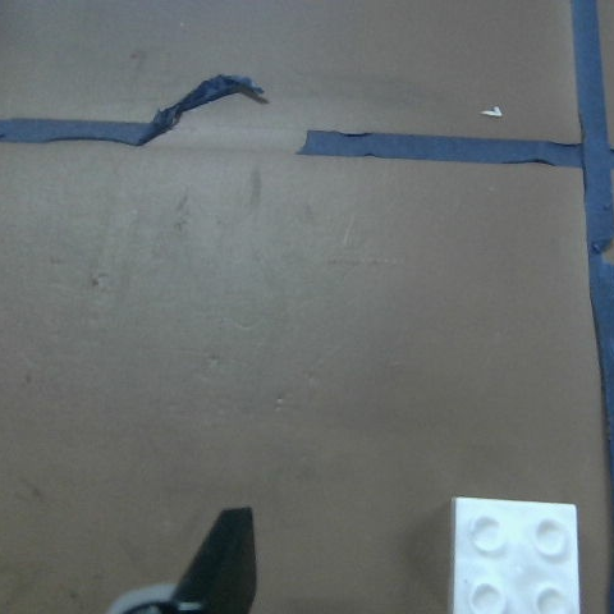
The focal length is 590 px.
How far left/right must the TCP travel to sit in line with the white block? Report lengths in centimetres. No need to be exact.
The off-center distance of the white block from the gripper centerline is 2 cm right.

